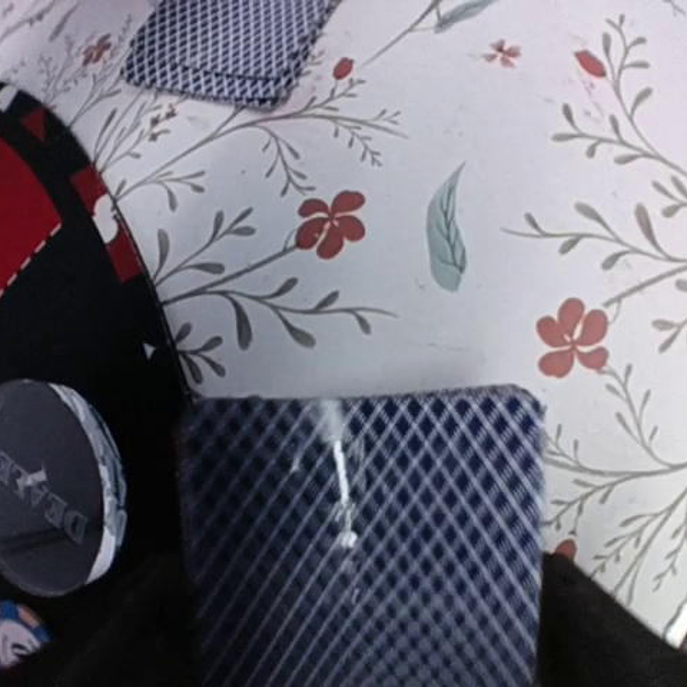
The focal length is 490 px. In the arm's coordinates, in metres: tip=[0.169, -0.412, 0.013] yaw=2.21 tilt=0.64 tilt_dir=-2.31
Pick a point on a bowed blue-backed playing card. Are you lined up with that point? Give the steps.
Bowed blue-backed playing card: at (364, 550)
Going straight down, the gripper lands at: (359, 584)
Error right in the picture ≈ 0.004 m
Error up in the picture ≈ 0.013 m
Picture right, in the arm's axes = (cos(yaw), sin(yaw)) = (cos(2.21), sin(2.21)) = (-0.597, 0.803)
Picture up, in the arm's axes = (-sin(yaw), cos(yaw)) = (-0.803, -0.597)
Move = error right * picture right + error up * picture up = 0.004 * (-0.597, 0.803) + 0.013 * (-0.803, -0.597) = (-0.013, -0.005) m
Goal = tip + move = (0.169, -0.412) + (-0.013, -0.005) = (0.156, -0.417) m
Length of the move = sqrt((-0.013)^2 + (-0.005)^2) = 0.014 m
Lined up (within 0.02 m)? 0.014 < 0.02, so yes
